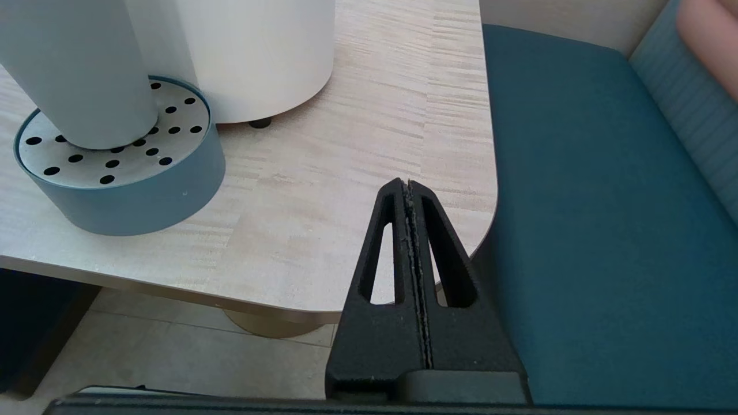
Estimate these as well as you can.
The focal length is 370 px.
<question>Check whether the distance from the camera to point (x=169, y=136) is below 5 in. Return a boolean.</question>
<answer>False</answer>
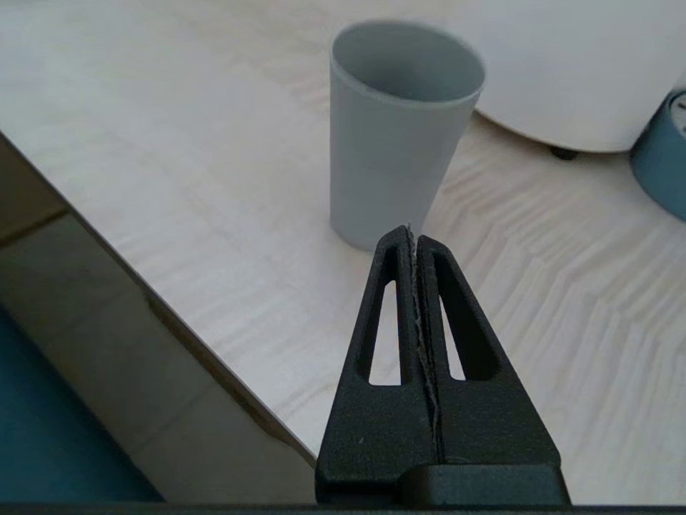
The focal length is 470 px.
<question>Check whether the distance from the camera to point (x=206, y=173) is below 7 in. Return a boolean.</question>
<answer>False</answer>
